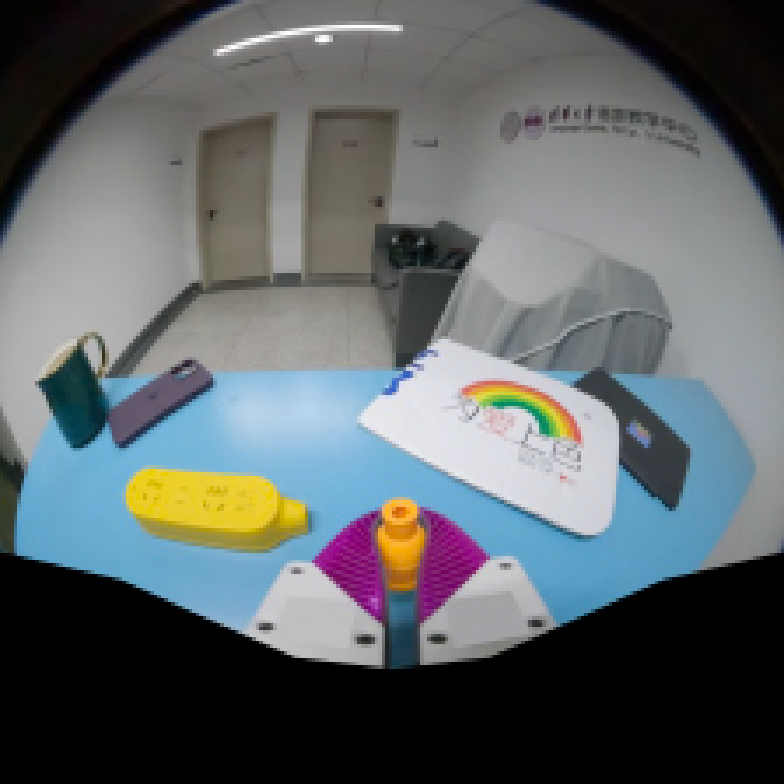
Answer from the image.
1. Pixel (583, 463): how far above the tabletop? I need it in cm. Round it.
Roughly 2 cm
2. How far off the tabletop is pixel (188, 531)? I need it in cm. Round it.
Roughly 2 cm
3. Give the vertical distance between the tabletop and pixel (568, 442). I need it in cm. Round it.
Roughly 2 cm
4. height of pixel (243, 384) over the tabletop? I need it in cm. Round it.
Roughly 0 cm
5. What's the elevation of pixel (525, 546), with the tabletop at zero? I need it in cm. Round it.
Roughly 0 cm
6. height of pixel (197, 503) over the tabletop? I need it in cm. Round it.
Roughly 3 cm
